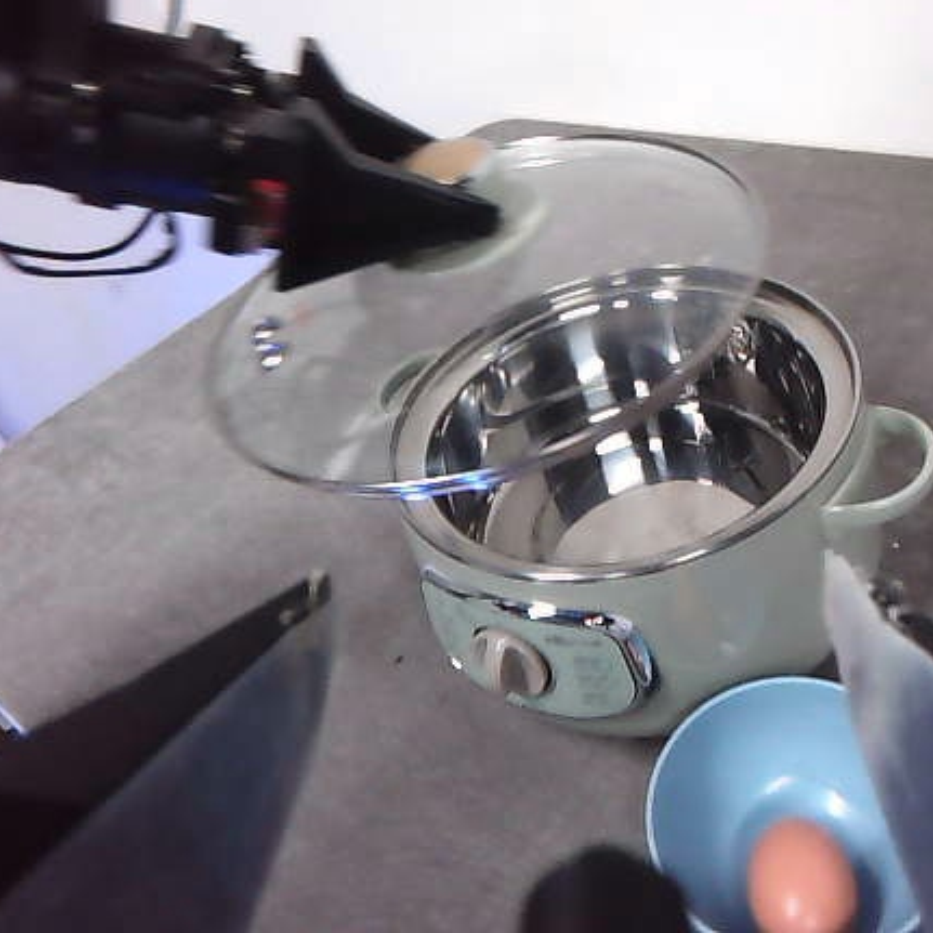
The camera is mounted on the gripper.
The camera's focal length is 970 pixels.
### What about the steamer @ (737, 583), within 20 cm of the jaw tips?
no

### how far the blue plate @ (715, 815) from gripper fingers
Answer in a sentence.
Measured from the fingertips, the blue plate @ (715, 815) is 33.4 cm away.

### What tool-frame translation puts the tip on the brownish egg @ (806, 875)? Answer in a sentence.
Using the gripper's own axes, the move from the fingertips to the brownish egg @ (806, 875) is 8.5 cm to the right, 23.5 cm down and 17.5 cm forward.

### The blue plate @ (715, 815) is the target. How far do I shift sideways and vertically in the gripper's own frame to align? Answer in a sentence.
To line the gripper up with the blue plate @ (715, 815) in its own frame, it should move 5.5 cm to the right and 24.6 cm down.

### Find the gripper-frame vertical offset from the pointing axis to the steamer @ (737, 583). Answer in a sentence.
The gripper's vertical error to the steamer @ (737, 583), expressed in its own frame, is 14.1 cm down.

